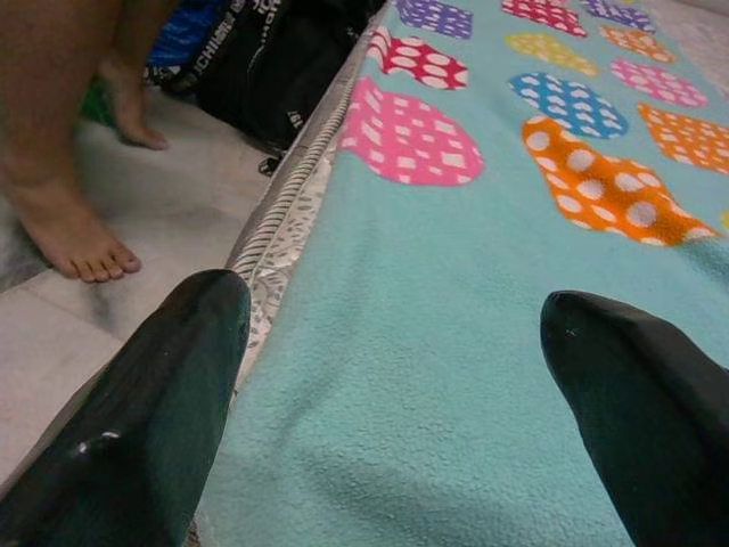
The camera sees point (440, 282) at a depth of 242 mm.
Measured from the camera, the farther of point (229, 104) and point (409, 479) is point (229, 104).
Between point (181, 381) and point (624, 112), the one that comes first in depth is point (181, 381).
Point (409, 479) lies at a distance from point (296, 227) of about 145 mm.
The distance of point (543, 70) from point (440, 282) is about 425 mm.
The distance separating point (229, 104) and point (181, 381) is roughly 1057 mm.
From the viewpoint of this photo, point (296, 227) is 257 mm away.
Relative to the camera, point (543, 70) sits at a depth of 546 mm.
